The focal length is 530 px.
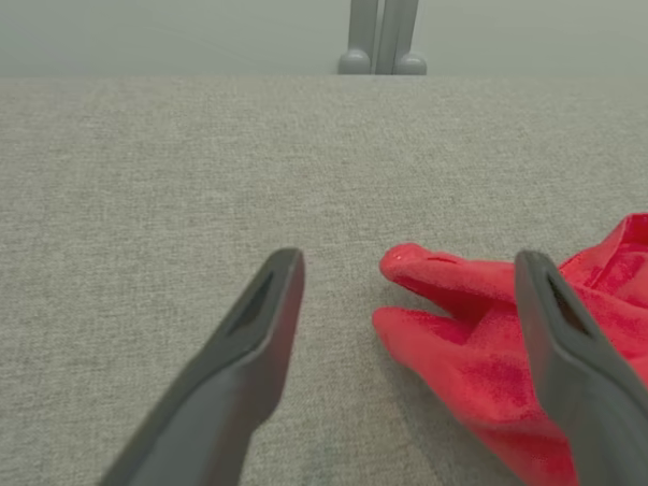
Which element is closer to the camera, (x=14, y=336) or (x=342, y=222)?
(x=14, y=336)

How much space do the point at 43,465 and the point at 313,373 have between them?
3.16 inches

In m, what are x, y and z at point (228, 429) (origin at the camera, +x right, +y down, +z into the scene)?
(-0.013, 0.026, 0.075)

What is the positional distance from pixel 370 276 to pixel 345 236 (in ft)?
0.079

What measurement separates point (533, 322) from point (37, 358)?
6.26 inches

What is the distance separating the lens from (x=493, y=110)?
0.314m

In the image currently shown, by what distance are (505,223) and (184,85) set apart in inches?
7.94

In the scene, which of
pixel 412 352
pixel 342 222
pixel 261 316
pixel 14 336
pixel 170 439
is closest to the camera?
pixel 170 439

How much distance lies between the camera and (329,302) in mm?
197

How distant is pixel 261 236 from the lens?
8.65 inches

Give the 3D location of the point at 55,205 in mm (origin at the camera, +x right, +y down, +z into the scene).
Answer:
(-110, -15, 230)

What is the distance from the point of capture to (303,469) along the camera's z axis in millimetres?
156

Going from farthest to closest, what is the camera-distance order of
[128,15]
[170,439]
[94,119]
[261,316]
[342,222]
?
1. [128,15]
2. [94,119]
3. [342,222]
4. [261,316]
5. [170,439]

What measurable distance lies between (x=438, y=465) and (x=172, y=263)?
0.121m

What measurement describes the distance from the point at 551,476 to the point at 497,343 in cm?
3.7

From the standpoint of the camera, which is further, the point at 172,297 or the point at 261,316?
the point at 172,297

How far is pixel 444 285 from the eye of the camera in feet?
0.546

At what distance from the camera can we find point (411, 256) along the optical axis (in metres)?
0.179

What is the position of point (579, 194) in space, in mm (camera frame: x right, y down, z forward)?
(129, -25, 250)

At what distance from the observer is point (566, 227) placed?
23.2cm

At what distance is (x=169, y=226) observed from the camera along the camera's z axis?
22.2 cm

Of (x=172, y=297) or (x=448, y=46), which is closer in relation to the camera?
(x=172, y=297)

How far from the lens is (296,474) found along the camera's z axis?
0.508 ft
